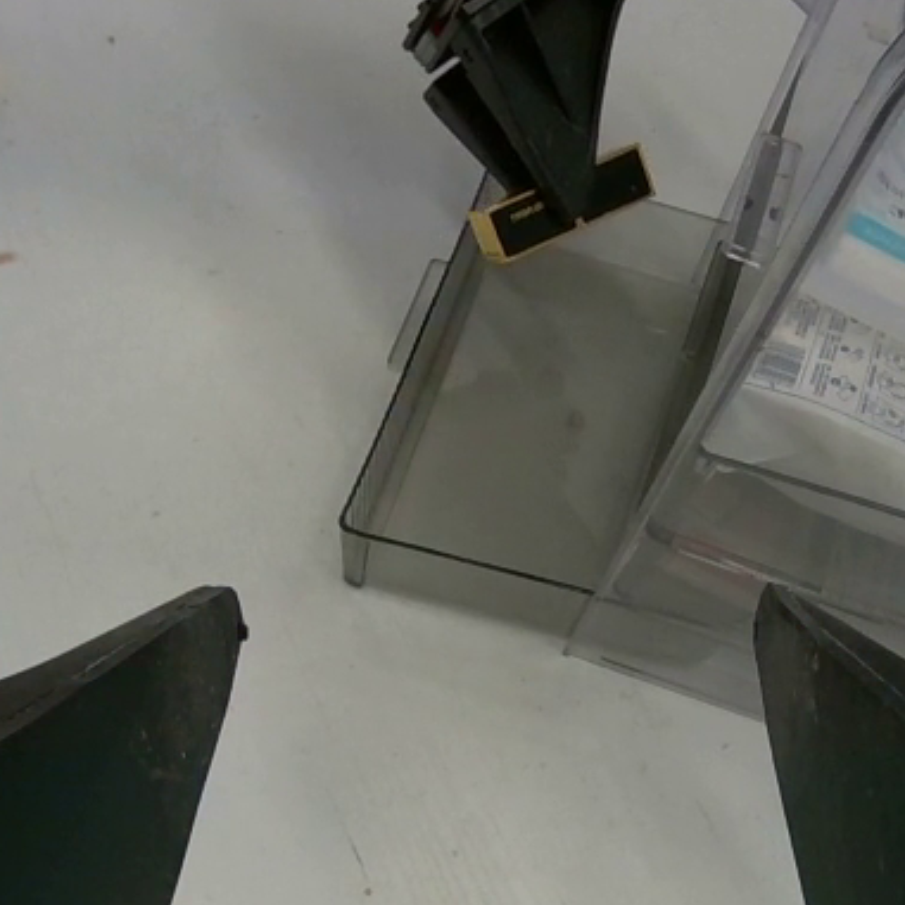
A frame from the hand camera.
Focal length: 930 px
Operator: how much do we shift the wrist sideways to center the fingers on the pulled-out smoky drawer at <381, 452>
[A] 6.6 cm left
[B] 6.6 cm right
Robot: A
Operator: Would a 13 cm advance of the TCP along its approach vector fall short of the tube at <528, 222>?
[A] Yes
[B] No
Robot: A
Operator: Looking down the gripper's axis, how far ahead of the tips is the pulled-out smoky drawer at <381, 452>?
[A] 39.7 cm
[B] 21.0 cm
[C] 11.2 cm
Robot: B
